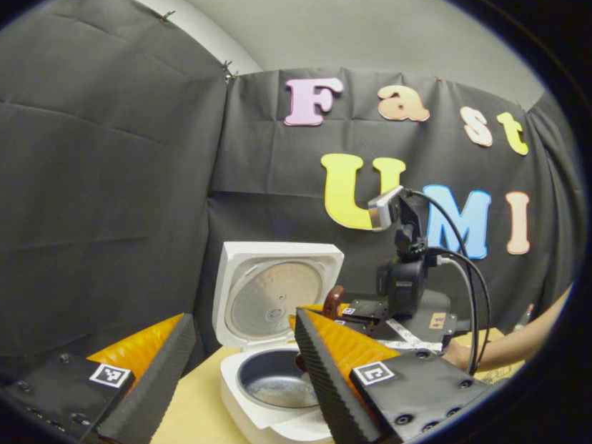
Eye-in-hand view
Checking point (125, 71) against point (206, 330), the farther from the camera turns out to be point (206, 330).
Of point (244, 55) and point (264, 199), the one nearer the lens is point (264, 199).
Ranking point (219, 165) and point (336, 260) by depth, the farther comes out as point (219, 165).
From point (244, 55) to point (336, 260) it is 261.3 cm.
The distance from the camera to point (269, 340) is 42.3 cm.
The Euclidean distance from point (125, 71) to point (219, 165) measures 65.5 cm.
